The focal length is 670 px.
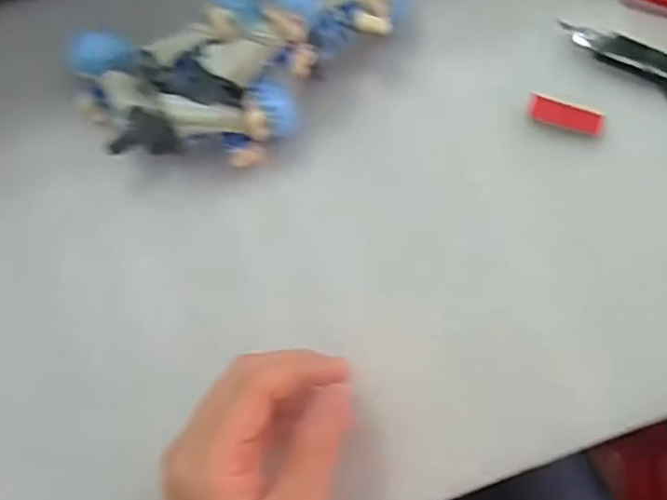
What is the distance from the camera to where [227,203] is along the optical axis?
349mm

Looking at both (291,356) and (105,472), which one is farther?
(105,472)

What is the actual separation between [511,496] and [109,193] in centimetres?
30.9

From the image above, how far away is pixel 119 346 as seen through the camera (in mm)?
334

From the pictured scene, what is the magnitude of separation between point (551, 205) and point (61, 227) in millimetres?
237

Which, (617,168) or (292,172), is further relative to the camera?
(292,172)

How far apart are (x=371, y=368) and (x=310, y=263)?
2.35 inches

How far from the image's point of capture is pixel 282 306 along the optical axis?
33.1 cm

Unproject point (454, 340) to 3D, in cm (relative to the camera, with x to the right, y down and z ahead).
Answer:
(5.8, 4.3, 31.4)

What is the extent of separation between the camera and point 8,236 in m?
0.359

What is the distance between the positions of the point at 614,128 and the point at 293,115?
0.159 metres

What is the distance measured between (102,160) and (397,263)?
15.4cm

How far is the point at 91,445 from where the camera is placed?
329 mm

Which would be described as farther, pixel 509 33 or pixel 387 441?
pixel 509 33

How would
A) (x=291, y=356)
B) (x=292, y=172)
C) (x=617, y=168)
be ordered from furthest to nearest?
1. (x=292, y=172)
2. (x=617, y=168)
3. (x=291, y=356)

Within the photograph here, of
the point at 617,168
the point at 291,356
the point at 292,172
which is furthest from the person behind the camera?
the point at 292,172

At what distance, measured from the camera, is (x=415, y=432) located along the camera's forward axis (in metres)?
0.303

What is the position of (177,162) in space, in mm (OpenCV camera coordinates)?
(-74, -42, 359)

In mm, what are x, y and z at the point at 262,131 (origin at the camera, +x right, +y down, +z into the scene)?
(-31, -55, 336)

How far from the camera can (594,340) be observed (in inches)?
11.64

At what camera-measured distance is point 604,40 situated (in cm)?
32.9

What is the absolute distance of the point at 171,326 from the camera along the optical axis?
0.333 meters

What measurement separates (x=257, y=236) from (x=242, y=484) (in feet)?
0.421
